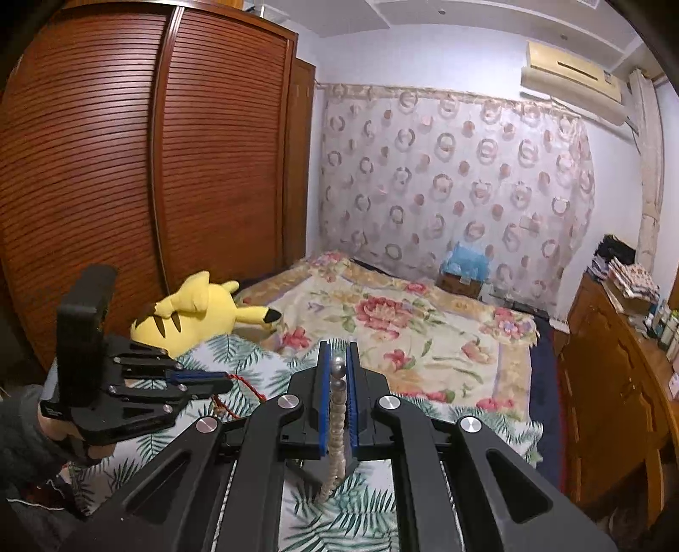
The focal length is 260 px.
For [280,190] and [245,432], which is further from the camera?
[280,190]

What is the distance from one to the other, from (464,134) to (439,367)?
64.59 inches

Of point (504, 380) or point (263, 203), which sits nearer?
point (504, 380)

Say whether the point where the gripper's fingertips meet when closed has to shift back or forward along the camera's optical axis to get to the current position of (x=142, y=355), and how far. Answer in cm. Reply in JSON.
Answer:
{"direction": "forward", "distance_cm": 5.8}

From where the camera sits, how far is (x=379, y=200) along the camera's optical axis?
2053mm

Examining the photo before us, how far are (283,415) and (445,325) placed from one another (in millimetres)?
1168

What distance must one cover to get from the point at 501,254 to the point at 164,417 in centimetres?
208.7

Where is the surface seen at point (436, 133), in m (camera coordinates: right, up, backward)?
(0.733, 1.145, -1.616)

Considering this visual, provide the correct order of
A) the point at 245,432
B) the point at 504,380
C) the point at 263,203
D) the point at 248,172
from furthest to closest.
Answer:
the point at 263,203, the point at 248,172, the point at 504,380, the point at 245,432

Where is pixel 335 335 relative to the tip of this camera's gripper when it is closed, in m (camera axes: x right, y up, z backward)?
(-0.011, -0.154, -0.880)

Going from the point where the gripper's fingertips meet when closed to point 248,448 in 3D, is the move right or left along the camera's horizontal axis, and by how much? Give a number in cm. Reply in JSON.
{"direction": "left", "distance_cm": 2.5}

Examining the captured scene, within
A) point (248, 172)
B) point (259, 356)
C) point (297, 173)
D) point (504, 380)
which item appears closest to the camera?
point (259, 356)

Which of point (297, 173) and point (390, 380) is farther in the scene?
point (297, 173)

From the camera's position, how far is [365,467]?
30.4 cm

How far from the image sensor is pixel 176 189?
32.46 inches

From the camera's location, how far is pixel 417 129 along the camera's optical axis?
167.3cm

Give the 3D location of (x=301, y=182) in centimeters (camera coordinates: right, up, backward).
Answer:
(-32.8, 93.5, -221.3)

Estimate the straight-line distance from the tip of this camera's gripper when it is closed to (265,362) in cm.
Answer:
40.0

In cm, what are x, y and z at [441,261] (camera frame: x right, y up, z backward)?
(83.0, 20.0, -198.0)

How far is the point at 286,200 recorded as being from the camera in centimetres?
140.7

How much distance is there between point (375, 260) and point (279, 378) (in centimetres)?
192.0

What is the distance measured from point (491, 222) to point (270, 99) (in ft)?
5.482

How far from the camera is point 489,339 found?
101.9 centimetres

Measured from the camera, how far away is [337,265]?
152.9cm

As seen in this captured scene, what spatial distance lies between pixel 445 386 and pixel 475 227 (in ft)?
4.649

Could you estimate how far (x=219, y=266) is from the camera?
114.0 centimetres

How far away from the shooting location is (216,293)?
809mm
